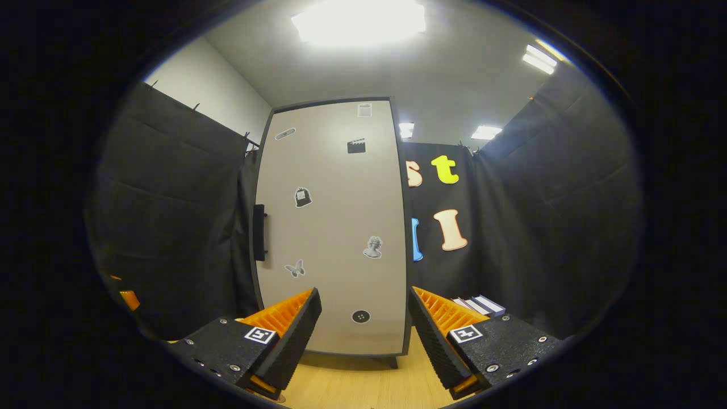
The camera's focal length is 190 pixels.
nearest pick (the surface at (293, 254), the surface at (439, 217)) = the surface at (293, 254)
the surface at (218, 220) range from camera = 1053 millimetres
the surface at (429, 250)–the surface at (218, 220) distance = 1510 millimetres
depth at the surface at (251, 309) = 1002 millimetres
